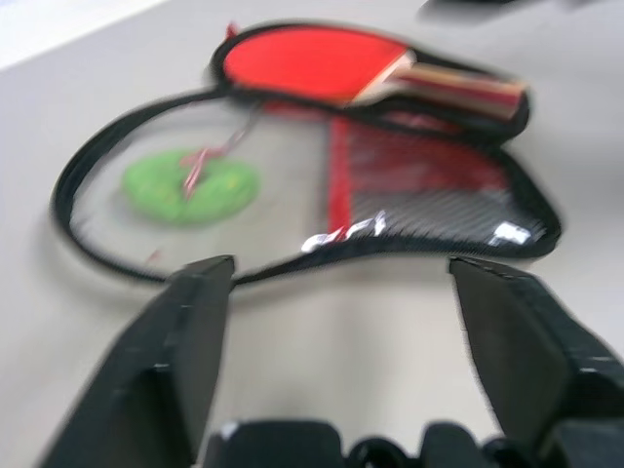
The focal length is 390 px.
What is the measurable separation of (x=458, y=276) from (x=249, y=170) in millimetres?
168

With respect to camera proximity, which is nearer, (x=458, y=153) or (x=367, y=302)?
(x=367, y=302)

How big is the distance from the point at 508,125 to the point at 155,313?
27.3cm

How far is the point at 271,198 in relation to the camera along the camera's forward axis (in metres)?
0.23

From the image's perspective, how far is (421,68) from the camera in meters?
0.30

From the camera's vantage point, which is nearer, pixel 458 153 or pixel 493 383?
pixel 493 383

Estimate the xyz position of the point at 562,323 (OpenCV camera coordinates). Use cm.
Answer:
(4.3, 1.5, 6.6)

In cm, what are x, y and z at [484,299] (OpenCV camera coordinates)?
(3.9, 1.4, 8.7)

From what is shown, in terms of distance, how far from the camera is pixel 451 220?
0.21 meters

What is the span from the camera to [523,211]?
8.52 inches

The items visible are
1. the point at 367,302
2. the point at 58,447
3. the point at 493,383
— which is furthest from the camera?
the point at 367,302

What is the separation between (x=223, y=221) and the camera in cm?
21.4

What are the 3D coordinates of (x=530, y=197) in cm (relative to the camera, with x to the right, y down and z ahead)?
(12.7, -2.3, 22.2)

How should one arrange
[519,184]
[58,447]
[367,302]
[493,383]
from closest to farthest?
[58,447], [493,383], [367,302], [519,184]

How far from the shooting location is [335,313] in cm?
17.5

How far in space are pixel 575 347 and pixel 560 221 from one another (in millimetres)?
169

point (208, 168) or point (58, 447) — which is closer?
point (58, 447)

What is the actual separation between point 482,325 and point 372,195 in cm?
13.5

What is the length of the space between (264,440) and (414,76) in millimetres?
301

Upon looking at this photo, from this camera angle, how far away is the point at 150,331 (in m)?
0.07

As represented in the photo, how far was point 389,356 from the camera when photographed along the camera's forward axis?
16.0cm

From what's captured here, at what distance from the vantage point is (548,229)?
201 millimetres

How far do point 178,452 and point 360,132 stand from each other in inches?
8.87
